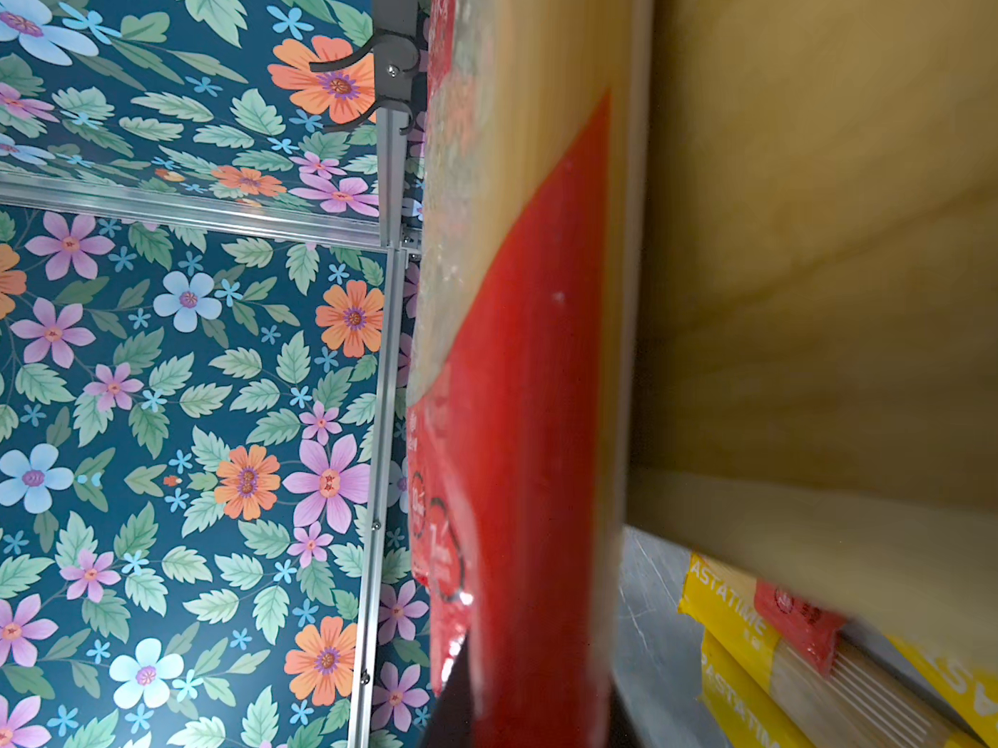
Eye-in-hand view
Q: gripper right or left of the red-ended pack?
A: left
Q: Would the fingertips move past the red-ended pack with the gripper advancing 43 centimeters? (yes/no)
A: yes
